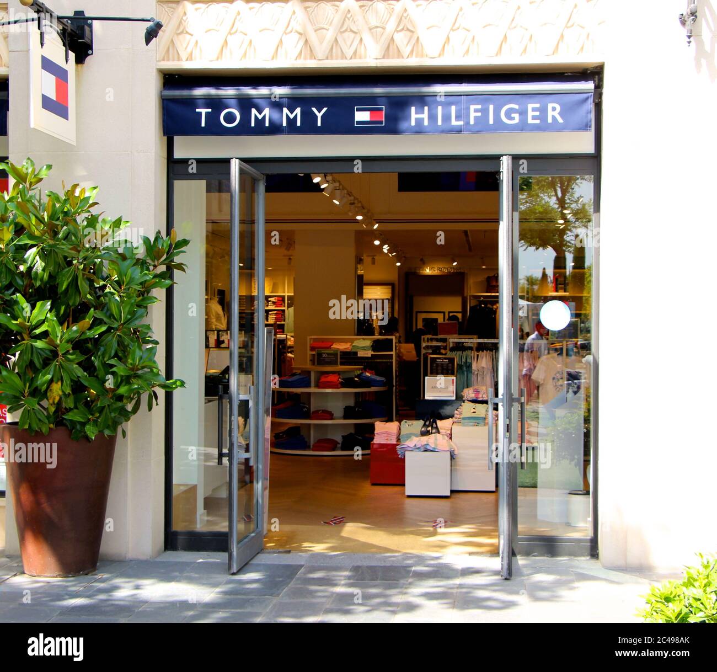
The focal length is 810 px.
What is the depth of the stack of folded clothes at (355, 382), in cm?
1040.6
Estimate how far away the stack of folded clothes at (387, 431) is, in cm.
844.5
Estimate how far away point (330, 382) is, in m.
10.20
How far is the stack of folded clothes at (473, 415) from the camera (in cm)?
853.9
